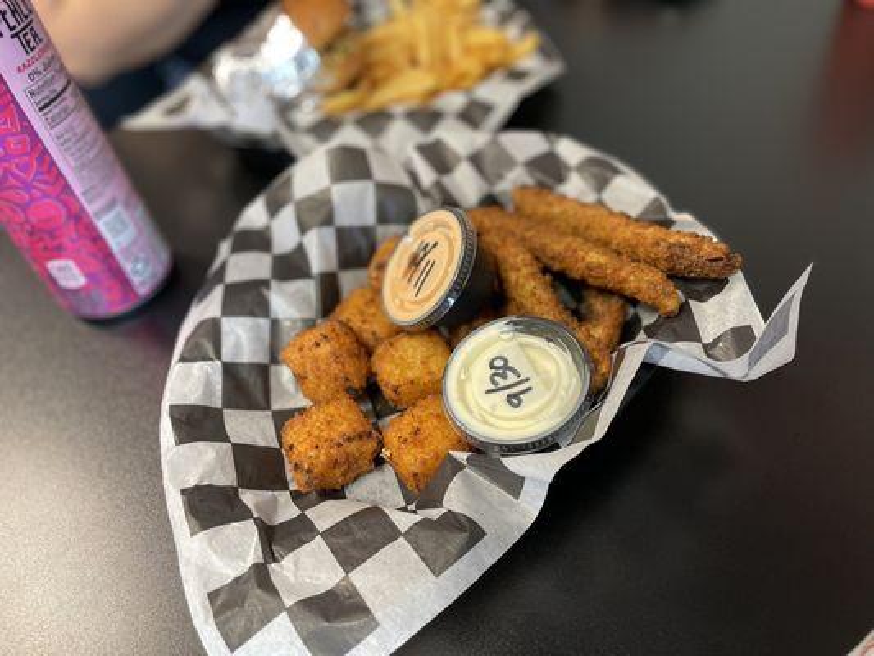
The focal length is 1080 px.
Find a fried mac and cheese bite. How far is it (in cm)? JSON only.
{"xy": [330, 445], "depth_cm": 46.5}
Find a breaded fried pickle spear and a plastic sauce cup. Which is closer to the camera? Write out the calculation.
Breaded fried pickle spear: at (630, 235), depth ≈ 50.1 cm
Plastic sauce cup: at (517, 386), depth ≈ 45.4 cm
Compare the depths: 45.4 < 50.1
Answer: plastic sauce cup
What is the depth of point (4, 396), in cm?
55.5
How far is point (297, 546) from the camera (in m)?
0.442
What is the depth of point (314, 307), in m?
0.557
